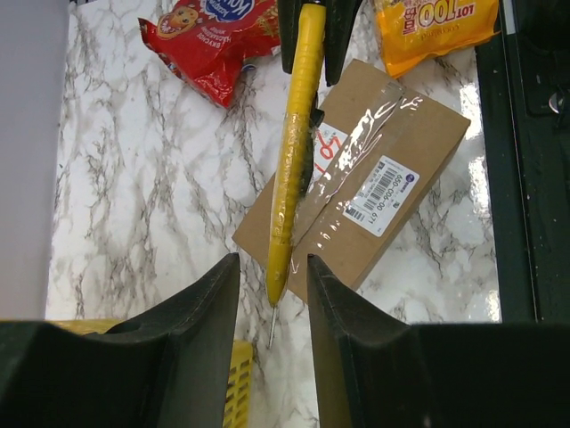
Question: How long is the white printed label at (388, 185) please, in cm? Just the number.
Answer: 7.4

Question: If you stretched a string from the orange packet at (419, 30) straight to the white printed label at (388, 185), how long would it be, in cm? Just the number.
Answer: 20.2

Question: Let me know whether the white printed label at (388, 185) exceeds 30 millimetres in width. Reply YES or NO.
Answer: YES

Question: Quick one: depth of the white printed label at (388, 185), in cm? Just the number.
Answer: 36.1

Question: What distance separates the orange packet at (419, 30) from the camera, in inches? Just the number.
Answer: 16.2

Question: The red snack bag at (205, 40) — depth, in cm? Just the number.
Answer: 47.8

